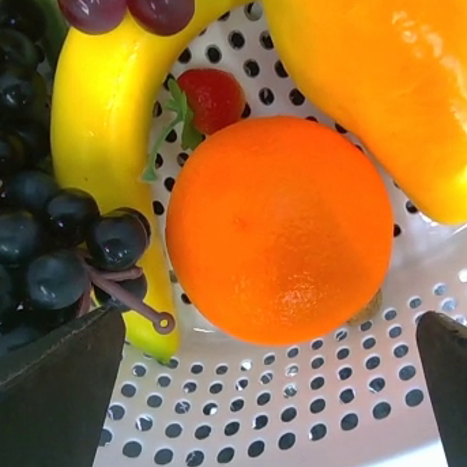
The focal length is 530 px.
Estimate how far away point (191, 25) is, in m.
0.180
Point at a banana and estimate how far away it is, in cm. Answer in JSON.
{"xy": [109, 75], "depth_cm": 17.5}
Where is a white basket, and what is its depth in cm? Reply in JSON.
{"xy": [321, 422], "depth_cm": 18.4}
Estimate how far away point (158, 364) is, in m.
0.231
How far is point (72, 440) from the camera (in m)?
0.113
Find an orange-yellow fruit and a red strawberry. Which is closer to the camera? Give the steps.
Orange-yellow fruit: at (279, 218), depth ≈ 16.0 cm
Red strawberry: at (215, 98), depth ≈ 19.4 cm
Comparison: 16.0 < 19.4
Closer: orange-yellow fruit
